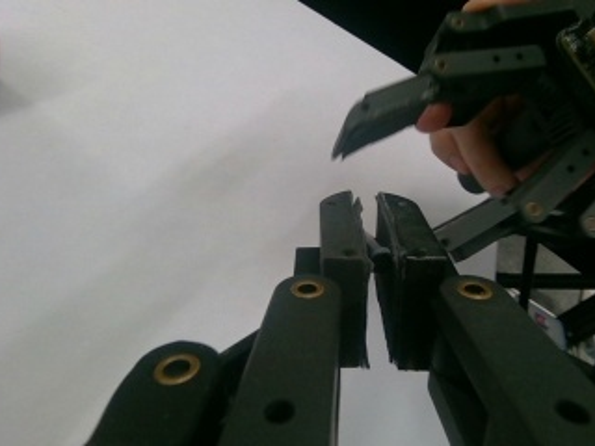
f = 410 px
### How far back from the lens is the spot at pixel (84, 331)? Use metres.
About 0.163 m from the camera.

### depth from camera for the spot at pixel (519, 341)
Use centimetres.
Approximately 5.9 cm.

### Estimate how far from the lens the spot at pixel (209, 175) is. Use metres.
Close to 0.243 m.

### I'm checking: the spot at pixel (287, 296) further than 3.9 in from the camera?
nope

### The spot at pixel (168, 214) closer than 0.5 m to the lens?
yep

